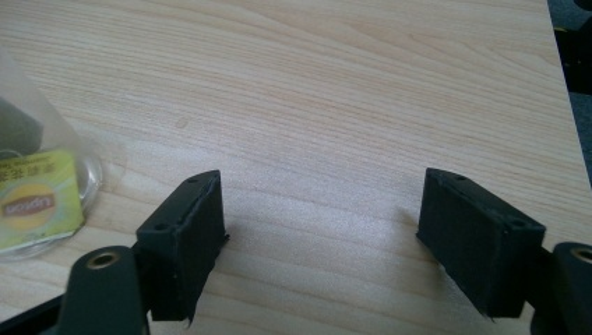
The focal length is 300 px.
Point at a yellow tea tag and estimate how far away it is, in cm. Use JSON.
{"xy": [42, 218], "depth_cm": 10.2}
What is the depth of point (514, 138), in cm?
12.5
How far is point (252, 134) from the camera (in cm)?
12.6
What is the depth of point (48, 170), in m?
0.105
